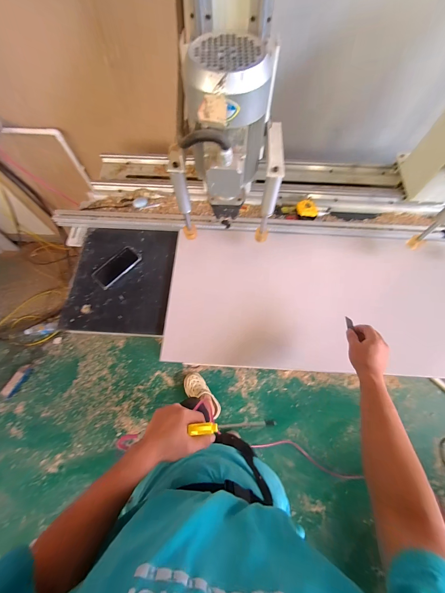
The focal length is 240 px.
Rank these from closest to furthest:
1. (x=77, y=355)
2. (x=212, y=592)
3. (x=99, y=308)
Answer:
(x=212, y=592), (x=99, y=308), (x=77, y=355)

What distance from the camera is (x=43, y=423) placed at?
132.5cm

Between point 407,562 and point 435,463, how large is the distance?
144.4 centimetres

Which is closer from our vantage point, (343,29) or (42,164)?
(343,29)

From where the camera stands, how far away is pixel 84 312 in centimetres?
75.7

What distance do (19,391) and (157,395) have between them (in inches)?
30.54

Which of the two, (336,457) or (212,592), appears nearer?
(212,592)

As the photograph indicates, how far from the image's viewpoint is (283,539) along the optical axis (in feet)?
1.033

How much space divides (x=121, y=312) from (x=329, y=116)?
1.163 m

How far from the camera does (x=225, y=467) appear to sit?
0.471m

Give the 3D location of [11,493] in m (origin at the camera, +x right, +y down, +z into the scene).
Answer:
(-1.098, 1.026, 1.257)

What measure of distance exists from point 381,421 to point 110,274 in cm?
79.9

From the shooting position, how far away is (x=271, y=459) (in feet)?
4.243

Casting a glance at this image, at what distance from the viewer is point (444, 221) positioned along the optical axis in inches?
25.34

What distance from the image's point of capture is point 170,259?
814mm

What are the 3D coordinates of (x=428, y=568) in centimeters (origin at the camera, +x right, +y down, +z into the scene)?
(22.5, 29.6, 26.4)

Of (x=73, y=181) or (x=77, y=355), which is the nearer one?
(x=73, y=181)

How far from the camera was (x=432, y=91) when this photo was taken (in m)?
0.812

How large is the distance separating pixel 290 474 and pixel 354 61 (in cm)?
184.5

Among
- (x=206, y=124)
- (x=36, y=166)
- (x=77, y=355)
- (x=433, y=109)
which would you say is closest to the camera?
(x=206, y=124)

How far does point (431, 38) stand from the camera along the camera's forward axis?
75.5 cm

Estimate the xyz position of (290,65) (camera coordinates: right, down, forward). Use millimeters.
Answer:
(269, -916, 957)

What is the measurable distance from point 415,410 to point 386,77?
1629 millimetres
